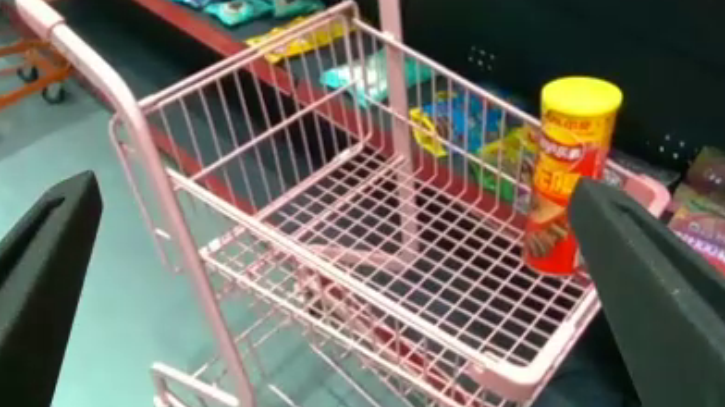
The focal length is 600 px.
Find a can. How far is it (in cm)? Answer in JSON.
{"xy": [579, 98], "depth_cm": 54.9}
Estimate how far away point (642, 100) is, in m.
0.958
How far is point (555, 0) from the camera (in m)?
0.982
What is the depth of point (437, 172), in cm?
97.0
